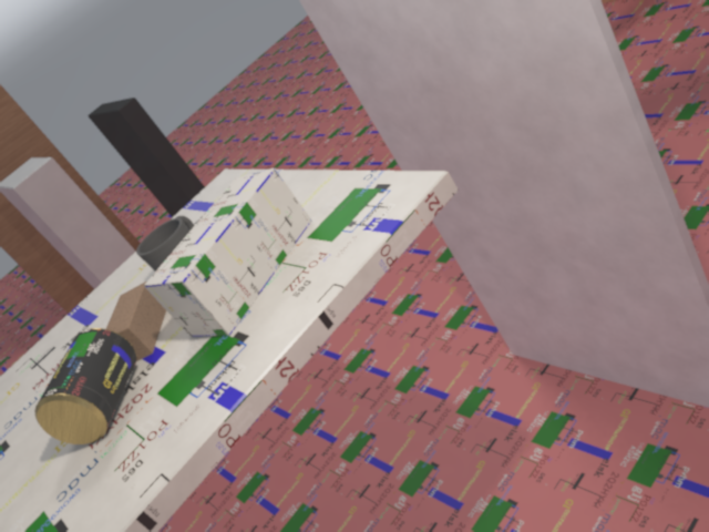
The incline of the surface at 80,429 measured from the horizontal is 90 deg.
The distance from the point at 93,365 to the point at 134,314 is 4.0in.
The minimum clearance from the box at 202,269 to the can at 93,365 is 2.2in.
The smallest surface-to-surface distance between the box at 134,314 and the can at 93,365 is 0.3in.
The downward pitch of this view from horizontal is 29 deg.
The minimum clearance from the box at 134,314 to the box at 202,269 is 2.2in.
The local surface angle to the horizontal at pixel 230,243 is 90 deg.
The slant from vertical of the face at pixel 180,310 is 0 deg.
